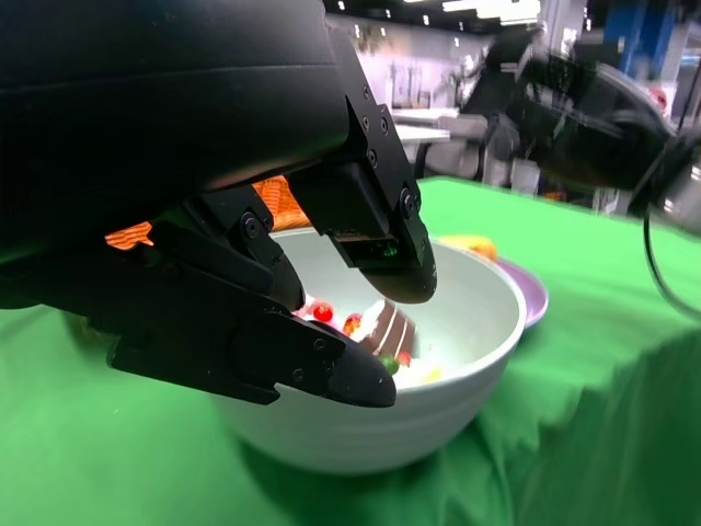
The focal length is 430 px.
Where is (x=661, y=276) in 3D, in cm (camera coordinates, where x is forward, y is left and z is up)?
(49.1, -35.1, -1.5)

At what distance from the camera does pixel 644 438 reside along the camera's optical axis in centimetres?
40.1

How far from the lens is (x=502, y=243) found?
59.4 centimetres

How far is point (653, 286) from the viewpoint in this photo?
47.9 cm

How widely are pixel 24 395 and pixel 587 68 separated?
0.48m

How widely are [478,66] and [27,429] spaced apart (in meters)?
2.40

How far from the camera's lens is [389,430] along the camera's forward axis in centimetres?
18.2

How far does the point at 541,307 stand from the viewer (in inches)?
15.24

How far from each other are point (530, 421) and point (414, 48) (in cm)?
594.8

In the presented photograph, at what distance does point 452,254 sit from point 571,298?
218mm

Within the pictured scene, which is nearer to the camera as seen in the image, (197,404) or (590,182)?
(197,404)

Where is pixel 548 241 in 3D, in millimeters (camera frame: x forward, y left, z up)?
(608, -270, 31)

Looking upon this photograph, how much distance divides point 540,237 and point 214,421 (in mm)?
515

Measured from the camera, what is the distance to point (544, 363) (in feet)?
1.12

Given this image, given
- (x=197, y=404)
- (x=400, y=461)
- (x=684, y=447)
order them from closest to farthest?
(x=400, y=461), (x=197, y=404), (x=684, y=447)

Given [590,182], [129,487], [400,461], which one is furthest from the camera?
[590,182]

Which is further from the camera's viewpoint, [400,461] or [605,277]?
[605,277]

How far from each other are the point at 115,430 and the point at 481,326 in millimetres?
244

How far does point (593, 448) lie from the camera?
34.3cm

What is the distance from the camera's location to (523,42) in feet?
6.33

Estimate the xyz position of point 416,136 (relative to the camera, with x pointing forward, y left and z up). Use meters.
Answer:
(1.424, -0.197, 0.421)

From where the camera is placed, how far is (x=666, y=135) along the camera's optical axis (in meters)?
0.31

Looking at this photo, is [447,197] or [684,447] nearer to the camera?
[684,447]
